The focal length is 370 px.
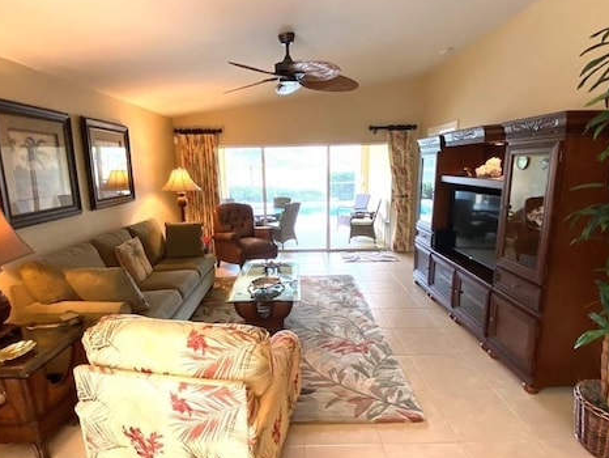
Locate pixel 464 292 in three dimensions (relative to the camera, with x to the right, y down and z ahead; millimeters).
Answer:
(1524, 606, 3524)

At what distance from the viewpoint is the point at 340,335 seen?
3.47 m

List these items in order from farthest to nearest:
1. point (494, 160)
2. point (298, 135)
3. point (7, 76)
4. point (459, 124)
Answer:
point (298, 135) → point (459, 124) → point (494, 160) → point (7, 76)

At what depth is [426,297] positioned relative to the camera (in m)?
4.43

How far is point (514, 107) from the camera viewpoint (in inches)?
148

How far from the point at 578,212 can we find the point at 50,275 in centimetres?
339

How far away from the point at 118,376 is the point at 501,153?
4164 millimetres

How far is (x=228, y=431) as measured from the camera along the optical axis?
142cm

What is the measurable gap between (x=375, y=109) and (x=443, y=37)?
2324 mm

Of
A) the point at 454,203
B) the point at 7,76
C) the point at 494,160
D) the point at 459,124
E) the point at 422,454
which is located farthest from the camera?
the point at 459,124

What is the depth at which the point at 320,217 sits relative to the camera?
803 cm

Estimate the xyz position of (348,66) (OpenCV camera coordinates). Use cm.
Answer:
(56, -209, 475)

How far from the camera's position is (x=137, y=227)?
429 centimetres

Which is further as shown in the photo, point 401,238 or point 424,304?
point 401,238

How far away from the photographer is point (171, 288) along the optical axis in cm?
336

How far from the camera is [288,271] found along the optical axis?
4070mm

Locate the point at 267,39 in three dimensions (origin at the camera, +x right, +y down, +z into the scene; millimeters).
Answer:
(-328, -1652, 3230)

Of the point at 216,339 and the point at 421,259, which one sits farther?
the point at 421,259

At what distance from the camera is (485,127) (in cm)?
318

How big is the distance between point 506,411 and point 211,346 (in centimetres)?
211

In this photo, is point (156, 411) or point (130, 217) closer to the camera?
point (156, 411)

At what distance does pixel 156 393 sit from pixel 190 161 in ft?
17.6

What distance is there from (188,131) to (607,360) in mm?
6026
